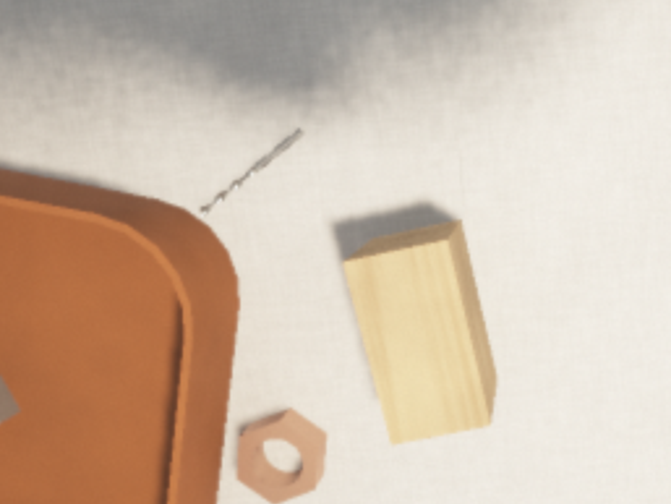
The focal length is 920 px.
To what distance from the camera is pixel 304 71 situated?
1.440 ft

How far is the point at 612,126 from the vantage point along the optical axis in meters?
0.412

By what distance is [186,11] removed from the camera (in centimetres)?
44.6

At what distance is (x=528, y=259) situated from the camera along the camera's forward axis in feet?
1.409

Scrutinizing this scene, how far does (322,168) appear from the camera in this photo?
1.457 ft
